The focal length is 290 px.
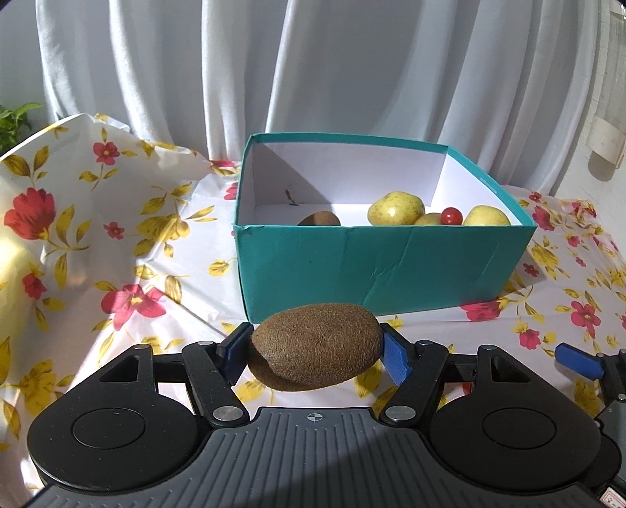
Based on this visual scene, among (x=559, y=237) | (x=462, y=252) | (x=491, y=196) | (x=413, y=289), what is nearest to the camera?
(x=462, y=252)

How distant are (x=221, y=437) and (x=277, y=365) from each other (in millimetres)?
66

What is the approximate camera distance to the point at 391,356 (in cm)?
11.6

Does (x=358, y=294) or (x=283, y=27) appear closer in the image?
(x=358, y=294)

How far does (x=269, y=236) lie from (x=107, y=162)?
31.4 centimetres

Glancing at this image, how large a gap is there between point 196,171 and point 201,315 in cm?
26.7

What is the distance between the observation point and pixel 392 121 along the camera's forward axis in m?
0.496

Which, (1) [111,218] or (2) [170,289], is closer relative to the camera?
(2) [170,289]

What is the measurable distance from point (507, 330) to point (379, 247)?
195 mm

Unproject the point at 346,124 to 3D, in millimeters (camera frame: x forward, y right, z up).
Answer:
(492, 61, 241)

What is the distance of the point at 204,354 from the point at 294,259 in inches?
5.03

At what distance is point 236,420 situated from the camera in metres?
0.058

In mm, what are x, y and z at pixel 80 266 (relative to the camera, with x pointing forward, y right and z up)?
(270, -279, -10)

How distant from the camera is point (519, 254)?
25.1cm

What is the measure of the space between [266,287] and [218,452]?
0.184 metres

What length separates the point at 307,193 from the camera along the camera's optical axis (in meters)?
0.407

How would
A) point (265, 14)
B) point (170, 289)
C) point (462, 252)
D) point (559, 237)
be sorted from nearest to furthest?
point (462, 252)
point (170, 289)
point (265, 14)
point (559, 237)

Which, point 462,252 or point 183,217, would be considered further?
point 183,217

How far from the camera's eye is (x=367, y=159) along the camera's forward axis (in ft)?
1.249

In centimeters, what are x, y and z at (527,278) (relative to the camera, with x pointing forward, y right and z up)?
(32.9, 30.0, -3.0)

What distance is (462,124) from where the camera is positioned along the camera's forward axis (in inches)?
19.02

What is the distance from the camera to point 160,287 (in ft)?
0.925

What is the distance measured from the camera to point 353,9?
0.335 metres
